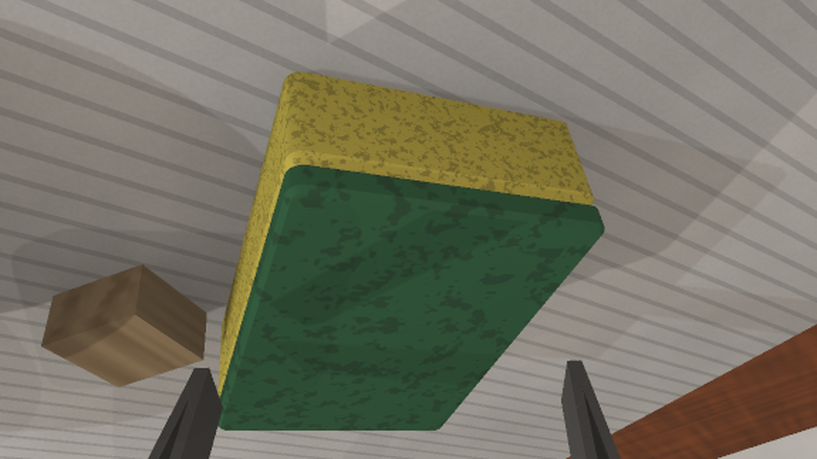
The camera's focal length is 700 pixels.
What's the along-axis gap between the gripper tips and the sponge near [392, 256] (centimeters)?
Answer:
0.8 centimeters
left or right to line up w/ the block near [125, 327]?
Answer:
left
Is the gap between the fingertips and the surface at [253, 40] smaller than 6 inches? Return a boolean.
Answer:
true
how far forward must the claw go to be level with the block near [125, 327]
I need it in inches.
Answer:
0.9 inches
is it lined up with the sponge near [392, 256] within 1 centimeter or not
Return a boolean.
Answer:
false
